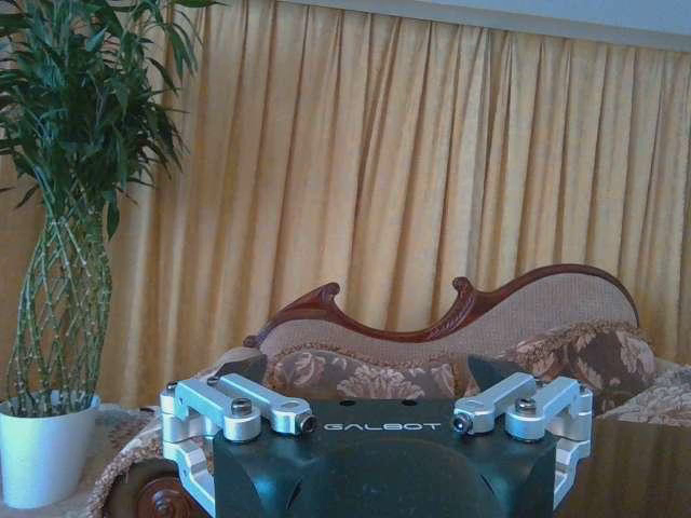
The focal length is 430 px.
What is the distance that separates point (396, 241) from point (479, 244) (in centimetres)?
47.0

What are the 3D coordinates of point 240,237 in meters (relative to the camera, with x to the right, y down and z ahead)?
(-0.579, -0.147, 2.310)

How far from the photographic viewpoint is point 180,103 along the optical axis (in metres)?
2.262

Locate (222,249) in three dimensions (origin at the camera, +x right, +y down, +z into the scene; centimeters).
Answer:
(-67.2, -8.2, 230.8)

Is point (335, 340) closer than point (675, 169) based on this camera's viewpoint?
Yes

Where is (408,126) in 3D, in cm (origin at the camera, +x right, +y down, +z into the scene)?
(33.9, -76.2, 234.2)

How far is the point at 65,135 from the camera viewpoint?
4.921 ft

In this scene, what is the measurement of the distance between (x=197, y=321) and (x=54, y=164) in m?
1.060

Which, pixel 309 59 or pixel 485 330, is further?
pixel 309 59

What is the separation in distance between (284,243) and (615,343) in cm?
159.3

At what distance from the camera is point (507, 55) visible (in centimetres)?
237.4

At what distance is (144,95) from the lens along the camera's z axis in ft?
5.388

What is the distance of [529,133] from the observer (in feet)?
7.811

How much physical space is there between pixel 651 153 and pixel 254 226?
7.534 feet

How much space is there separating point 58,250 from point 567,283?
204.4cm

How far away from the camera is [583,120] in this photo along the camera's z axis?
7.894 feet

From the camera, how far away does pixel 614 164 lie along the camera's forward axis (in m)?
2.406

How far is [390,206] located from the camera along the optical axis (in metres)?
2.349

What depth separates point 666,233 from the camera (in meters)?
2.422

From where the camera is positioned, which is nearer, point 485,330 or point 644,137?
point 485,330

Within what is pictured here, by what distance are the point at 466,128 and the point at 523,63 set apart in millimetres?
507
